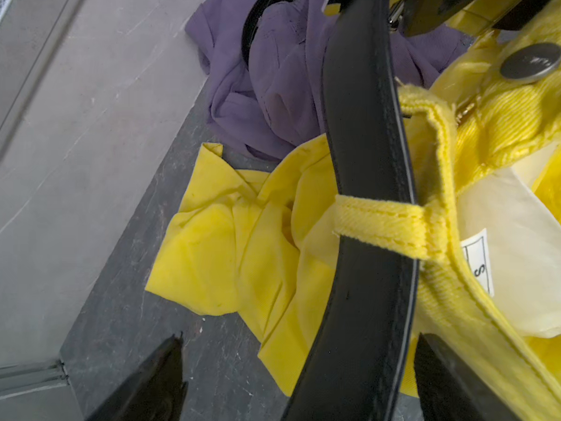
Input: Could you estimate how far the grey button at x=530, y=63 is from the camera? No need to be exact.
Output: The depth is 10 centimetres.
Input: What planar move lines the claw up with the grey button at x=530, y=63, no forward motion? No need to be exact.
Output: You'd go 7 centimetres to the right and 7 centimetres up.
